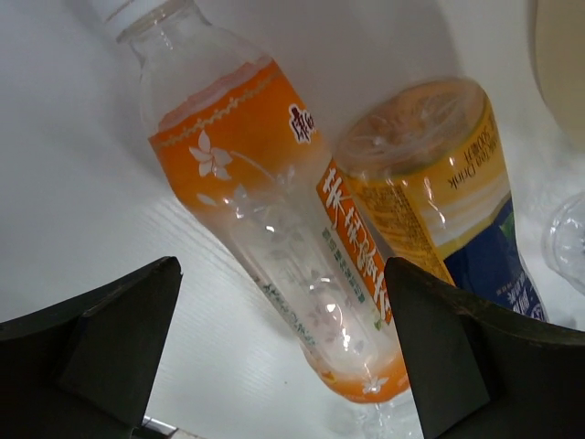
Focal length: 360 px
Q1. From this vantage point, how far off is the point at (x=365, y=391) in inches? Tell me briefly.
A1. Somewhere near 7.1 inches.

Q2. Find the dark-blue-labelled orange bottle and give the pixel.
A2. (x=439, y=202)

